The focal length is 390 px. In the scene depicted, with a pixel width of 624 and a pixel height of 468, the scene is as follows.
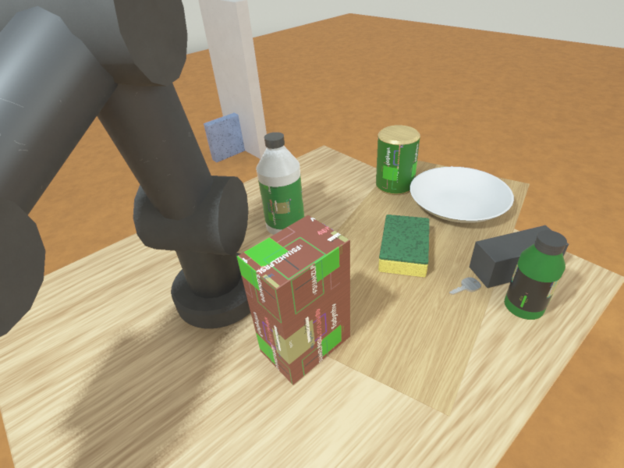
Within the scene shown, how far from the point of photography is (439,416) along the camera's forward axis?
412 mm

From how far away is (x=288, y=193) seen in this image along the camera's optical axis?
24.16 inches

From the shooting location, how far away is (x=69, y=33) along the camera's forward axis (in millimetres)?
258

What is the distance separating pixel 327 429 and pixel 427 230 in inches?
12.91

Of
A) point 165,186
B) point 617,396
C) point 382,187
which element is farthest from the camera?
point 617,396

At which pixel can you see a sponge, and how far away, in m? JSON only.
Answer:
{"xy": [405, 246], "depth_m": 0.577}

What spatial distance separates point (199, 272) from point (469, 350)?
0.343 meters

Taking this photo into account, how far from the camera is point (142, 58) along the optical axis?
0.907 ft

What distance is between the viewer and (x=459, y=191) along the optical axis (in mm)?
728

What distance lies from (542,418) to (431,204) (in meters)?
0.846

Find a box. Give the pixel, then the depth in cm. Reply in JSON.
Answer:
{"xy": [299, 295], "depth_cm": 37.7}

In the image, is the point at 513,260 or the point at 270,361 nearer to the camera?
the point at 270,361

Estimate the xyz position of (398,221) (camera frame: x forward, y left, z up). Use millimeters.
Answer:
(623, -139, 19)

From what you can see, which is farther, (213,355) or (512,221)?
(512,221)

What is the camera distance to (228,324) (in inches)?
20.36

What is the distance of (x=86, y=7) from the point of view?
0.819 feet

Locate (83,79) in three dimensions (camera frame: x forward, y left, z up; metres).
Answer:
(0.267, 0.157, 0.106)

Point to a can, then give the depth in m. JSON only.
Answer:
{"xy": [396, 158], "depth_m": 0.689}

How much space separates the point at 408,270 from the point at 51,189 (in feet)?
8.111

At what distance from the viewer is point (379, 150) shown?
2.314 feet

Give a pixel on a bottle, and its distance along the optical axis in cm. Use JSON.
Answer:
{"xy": [537, 276], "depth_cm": 45.7}
